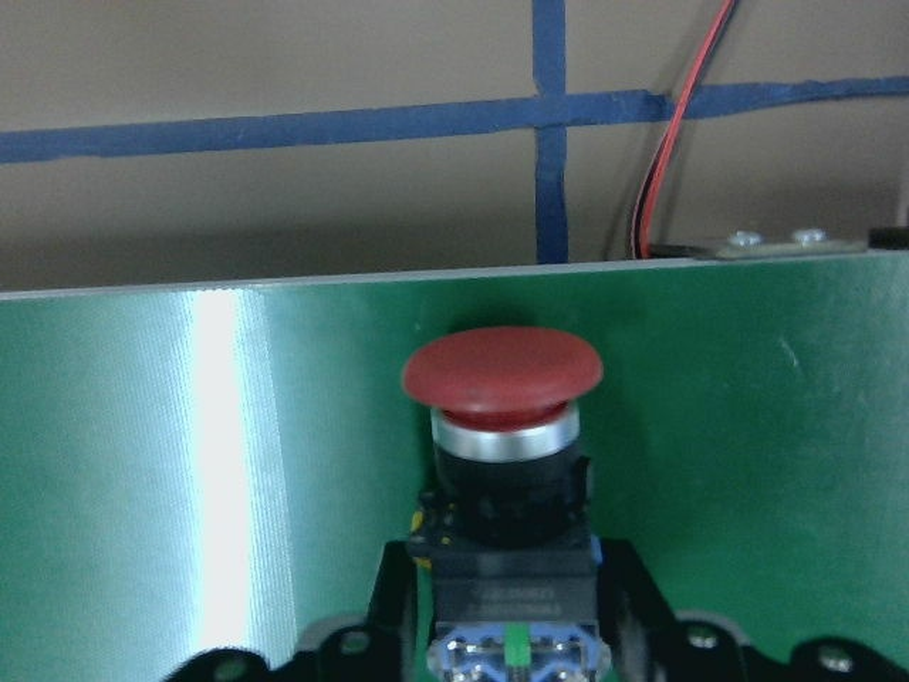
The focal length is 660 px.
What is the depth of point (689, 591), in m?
0.160
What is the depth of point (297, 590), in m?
0.166
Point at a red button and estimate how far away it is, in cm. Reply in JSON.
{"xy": [493, 377], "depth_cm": 12.7}
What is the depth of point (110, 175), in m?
0.221
